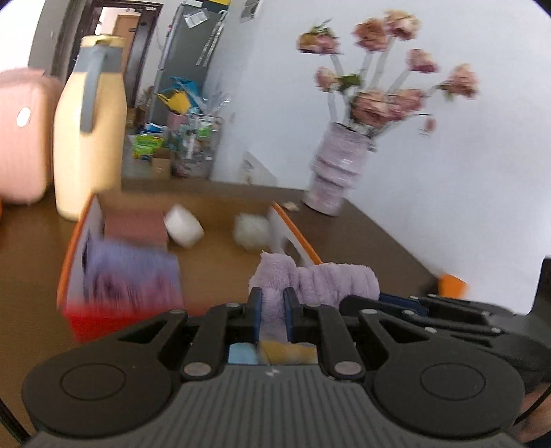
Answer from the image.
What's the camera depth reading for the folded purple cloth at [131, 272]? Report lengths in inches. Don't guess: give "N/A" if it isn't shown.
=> Estimated at 11.0 inches.
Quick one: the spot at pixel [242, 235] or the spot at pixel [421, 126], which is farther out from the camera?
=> The spot at pixel [421, 126] is deeper.
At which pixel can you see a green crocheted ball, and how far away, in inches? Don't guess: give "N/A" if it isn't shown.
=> N/A
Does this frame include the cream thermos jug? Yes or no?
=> yes
